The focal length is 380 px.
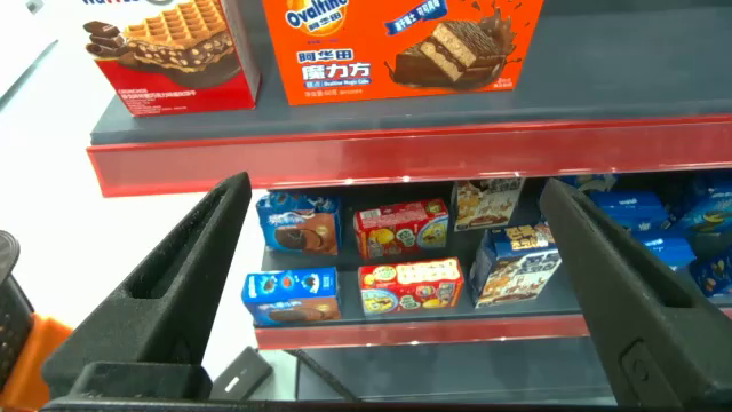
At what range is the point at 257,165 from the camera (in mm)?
271

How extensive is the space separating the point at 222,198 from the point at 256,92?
0.201 m

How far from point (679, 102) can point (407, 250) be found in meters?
0.341

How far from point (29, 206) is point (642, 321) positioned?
179.2 centimetres

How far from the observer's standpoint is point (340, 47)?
24.0cm

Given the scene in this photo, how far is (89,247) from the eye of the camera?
1.240 m

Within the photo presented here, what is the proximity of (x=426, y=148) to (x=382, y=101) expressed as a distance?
0.046m

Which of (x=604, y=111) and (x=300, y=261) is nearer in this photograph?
(x=604, y=111)

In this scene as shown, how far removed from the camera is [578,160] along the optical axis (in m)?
0.279

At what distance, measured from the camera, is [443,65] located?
0.832 feet

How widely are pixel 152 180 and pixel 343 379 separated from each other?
63.5 cm

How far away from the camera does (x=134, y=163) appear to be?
10.57 inches

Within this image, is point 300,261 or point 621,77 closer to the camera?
point 621,77

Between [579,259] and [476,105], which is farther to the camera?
[476,105]

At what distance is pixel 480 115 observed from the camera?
256mm

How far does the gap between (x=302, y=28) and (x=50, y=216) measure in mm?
1531

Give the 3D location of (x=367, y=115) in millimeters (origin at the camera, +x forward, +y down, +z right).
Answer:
(259, -66, 2)

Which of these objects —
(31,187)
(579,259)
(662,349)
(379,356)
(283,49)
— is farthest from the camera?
(31,187)

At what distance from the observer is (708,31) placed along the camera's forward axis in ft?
1.064

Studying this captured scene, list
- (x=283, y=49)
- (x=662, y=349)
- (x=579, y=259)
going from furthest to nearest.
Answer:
1. (x=283, y=49)
2. (x=579, y=259)
3. (x=662, y=349)

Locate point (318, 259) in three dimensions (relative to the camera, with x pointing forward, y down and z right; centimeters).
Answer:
(54.5, 7.1, -6.8)

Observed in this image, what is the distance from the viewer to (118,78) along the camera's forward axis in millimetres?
252

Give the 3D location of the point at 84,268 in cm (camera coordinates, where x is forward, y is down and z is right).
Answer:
(119.6, 18.8, -90.8)
